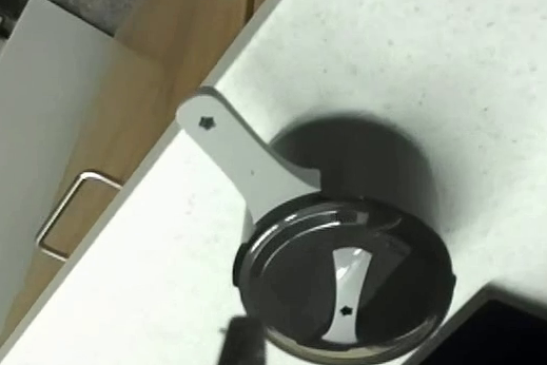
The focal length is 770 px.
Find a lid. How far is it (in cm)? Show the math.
Pixel: (344, 274)
Edges: (234, 273), (452, 291)
Apparent size = sqrt((452 - 234)^2 + (291 - 273)^2) = 219 px
Real size: about 11.6 cm
Distance from the camera = focal length * real size / apparent size = 770 * 11.6 / 219 = 40.8 cm
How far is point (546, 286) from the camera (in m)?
0.542
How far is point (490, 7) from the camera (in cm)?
38.3
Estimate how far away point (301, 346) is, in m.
0.433
